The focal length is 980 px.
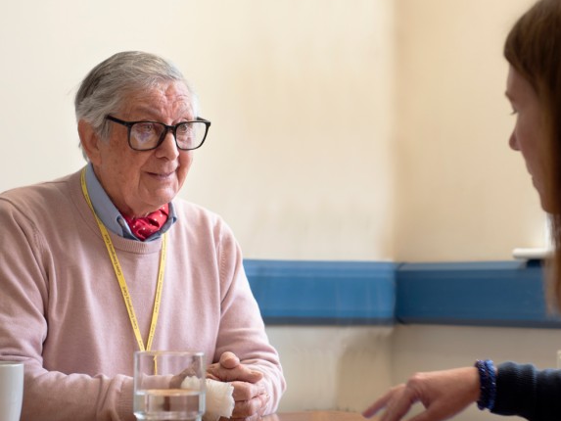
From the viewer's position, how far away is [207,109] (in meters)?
3.29

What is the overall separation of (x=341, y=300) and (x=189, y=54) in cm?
105

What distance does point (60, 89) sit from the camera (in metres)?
2.94

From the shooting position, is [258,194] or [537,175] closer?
[537,175]

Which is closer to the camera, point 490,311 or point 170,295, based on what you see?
point 170,295

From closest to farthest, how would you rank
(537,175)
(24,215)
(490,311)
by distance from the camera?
(537,175), (24,215), (490,311)

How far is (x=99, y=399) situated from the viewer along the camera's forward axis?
5.82 ft

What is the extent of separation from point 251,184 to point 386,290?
2.35 ft

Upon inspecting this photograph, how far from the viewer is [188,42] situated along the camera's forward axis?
3.25m

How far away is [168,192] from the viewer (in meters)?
2.24

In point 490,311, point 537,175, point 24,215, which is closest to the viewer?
point 537,175

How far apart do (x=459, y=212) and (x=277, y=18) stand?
96 cm

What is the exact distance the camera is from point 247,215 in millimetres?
3387

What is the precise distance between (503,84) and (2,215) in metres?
1.96

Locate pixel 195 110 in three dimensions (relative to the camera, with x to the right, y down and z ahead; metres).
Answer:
(-0.19, -0.23, 2.27)

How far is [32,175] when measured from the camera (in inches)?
113

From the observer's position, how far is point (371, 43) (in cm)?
377

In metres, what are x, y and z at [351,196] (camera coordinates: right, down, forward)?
(0.27, -0.05, 3.68)

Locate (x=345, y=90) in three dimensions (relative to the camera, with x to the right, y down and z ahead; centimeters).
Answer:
(24, -45, 368)

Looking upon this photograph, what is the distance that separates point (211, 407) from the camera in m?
1.69

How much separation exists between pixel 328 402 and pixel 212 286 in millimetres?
1439

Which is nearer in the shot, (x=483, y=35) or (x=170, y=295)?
(x=170, y=295)

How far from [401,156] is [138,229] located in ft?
5.85
